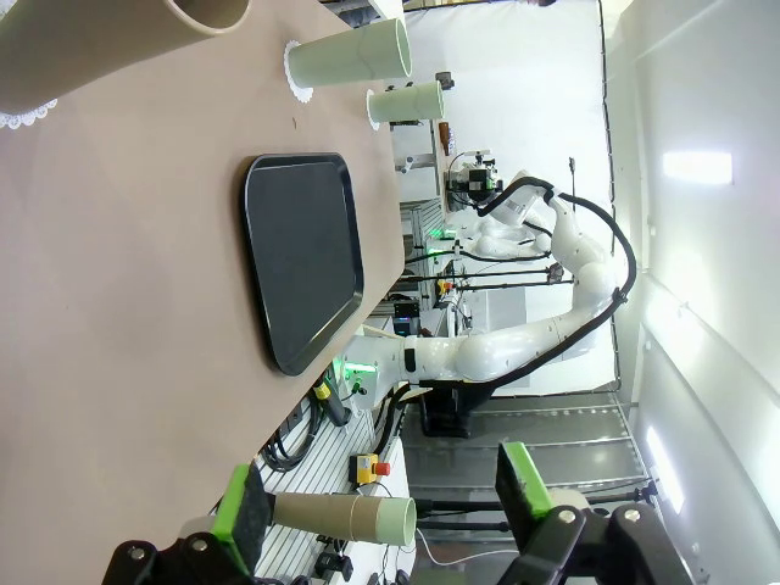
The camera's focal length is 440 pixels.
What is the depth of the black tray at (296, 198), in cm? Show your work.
True span ≈ 26.3 cm
Opposite edges: (290, 155), (317, 353)
Span in the image = √((317 − 290)² + (353 − 155)²) = 200 px
Depth = focal length × true span / span in the image = 440 × 26.3 / 200 = 57.9 cm
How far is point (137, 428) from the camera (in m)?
0.28
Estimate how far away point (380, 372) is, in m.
1.05
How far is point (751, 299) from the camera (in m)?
1.91
